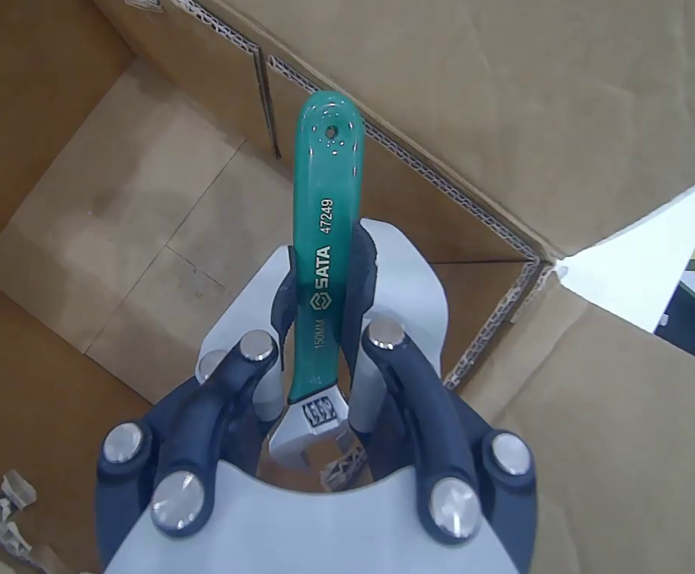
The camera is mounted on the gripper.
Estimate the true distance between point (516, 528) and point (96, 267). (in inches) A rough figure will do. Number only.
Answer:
13
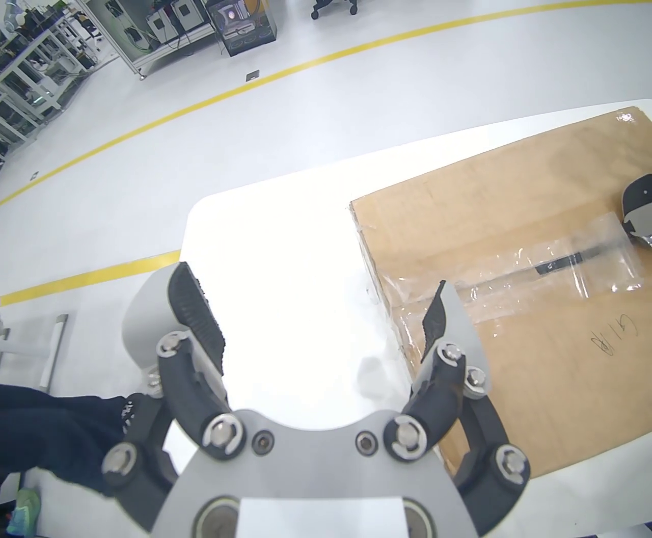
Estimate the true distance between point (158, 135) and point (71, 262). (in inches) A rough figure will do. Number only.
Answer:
47
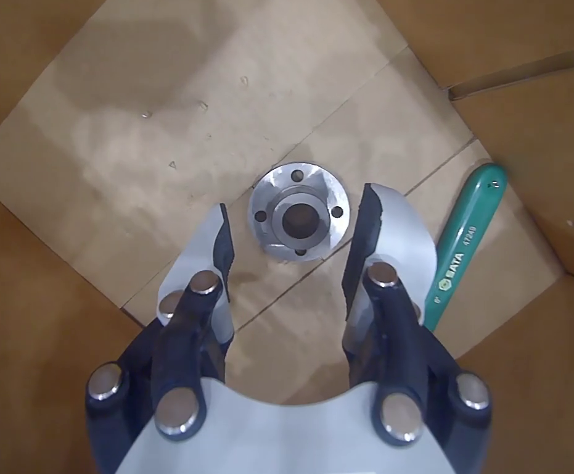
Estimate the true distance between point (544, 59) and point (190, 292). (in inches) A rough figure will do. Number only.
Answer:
5
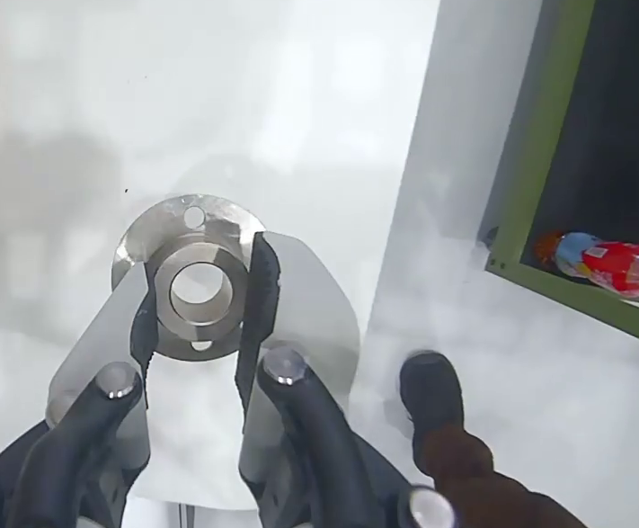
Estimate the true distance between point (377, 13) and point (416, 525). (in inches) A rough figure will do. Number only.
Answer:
6
